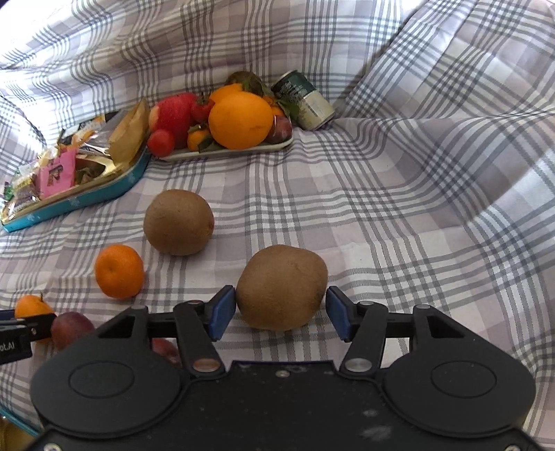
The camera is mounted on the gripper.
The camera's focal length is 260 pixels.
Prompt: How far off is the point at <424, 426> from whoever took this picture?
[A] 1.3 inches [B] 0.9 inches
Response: A

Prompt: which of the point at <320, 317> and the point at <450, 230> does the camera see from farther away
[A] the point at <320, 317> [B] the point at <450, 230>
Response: B

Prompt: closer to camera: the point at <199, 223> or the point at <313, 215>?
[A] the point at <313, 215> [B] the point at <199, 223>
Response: B

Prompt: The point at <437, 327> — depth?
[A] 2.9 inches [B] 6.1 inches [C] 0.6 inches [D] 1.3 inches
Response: A

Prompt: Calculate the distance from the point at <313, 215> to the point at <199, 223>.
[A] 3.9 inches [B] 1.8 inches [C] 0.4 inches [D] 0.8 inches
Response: A

